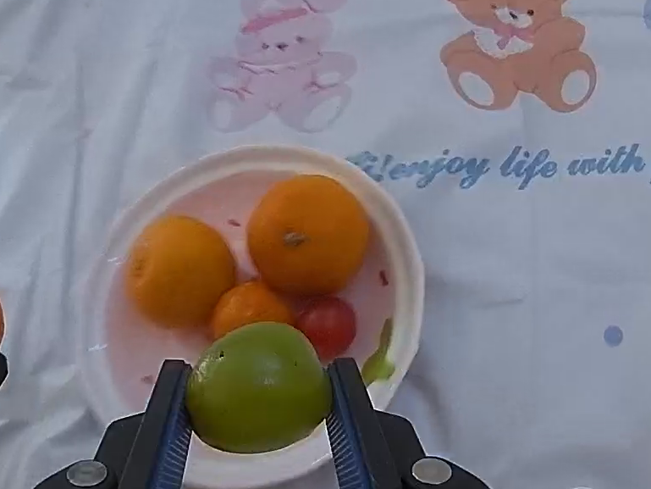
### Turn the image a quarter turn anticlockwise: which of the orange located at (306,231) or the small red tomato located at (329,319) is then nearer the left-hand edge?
The orange

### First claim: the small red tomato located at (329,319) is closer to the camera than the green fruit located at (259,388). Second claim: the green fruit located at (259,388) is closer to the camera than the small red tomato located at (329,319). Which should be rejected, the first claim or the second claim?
The first claim

